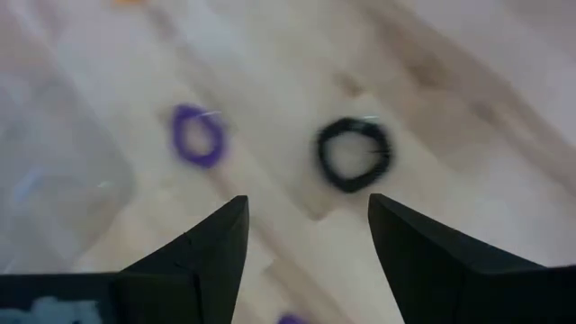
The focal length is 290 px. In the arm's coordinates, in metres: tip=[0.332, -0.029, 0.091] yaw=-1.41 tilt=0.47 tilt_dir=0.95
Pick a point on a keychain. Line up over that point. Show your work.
Keychain: pixel (352, 152)
Spot straight below the gripper: (349, 185)
Error right in the picture ≈ 0.001 m
Error up in the picture ≈ 0.022 m
Picture right, in the arm's axes = (cos(yaw), sin(yaw)) = (cos(-1.41), sin(-1.41)) = (0.160, -0.987)
Picture up, in the arm's axes = (-sin(yaw), cos(yaw)) = (0.987, 0.160)
Move = error right · picture right + error up · picture up = 0.001 · (0.160, -0.987) + 0.022 · (0.987, 0.160) = (0.022, 0.003) m
Target = tip + move = (0.332, -0.029) + (0.022, 0.003) = (0.354, -0.026) m
Length of the move = √(0.022² + 0.003²) = 0.022 m
Lined up before the move (within 0.02 m)? 0.022 ≥ 0.02, so no
